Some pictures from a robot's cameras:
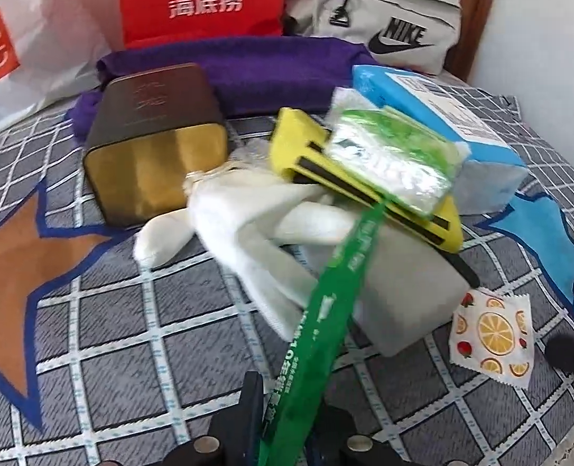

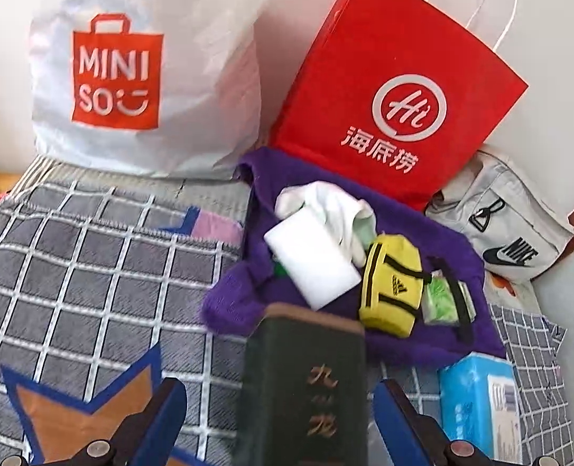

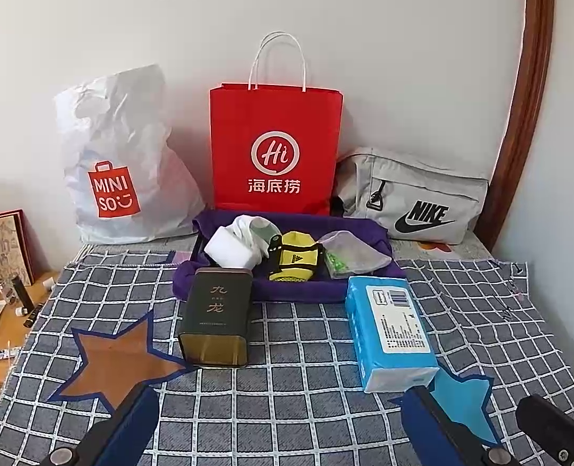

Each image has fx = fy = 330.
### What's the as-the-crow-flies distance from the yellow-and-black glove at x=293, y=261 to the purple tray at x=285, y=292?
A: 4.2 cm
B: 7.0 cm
B

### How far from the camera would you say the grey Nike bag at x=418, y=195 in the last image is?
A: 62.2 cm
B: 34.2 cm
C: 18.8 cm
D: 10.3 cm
A

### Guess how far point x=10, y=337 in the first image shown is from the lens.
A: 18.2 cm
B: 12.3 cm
B

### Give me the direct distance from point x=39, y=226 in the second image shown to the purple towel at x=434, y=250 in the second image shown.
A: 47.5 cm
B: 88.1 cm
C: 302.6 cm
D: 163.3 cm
A

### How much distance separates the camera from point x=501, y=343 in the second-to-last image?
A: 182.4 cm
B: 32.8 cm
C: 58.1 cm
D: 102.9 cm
B

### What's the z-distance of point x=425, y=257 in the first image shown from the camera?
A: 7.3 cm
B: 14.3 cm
B

